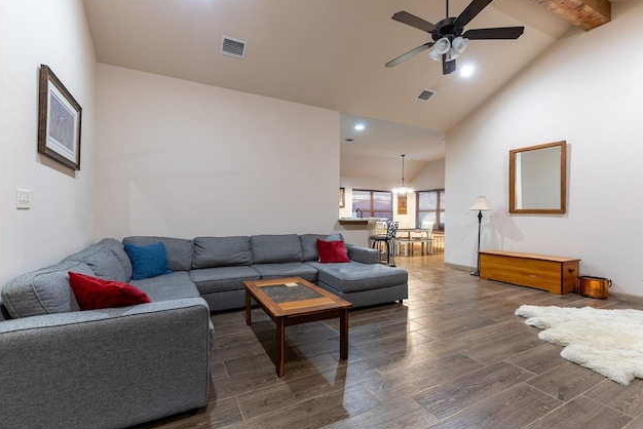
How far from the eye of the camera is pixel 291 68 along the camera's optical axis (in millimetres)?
4124

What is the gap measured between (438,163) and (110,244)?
30.9 ft

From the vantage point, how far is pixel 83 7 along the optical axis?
2948 mm

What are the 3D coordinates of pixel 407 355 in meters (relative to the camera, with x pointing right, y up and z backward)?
(0.69, -1.14, -2.33)

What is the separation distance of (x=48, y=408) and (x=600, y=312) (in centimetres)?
477

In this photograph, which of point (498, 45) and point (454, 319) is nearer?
point (454, 319)

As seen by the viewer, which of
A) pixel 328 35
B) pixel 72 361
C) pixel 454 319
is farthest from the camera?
pixel 328 35

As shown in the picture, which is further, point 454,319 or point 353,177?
point 353,177

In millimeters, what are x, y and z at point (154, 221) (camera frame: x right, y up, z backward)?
(-2221, -88, -3861)

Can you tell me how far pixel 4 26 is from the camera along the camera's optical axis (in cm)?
154

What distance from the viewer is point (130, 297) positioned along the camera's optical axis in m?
1.60

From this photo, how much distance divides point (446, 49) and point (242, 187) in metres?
3.11

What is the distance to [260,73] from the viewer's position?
4.11 metres

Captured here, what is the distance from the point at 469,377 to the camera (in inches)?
79.5

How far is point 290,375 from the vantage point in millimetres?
2047

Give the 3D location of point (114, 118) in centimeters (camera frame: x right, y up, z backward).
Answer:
(-260, 121, -366)

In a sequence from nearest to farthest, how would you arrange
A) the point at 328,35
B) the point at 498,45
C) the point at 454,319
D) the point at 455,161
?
the point at 454,319 → the point at 328,35 → the point at 498,45 → the point at 455,161

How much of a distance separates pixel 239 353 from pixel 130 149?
2988 millimetres

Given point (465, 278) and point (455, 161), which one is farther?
point (455, 161)

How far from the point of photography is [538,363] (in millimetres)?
2205

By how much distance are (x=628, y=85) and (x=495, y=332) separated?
392cm

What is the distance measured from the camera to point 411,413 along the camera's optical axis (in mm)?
1658

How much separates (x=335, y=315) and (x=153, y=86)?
3.76 meters
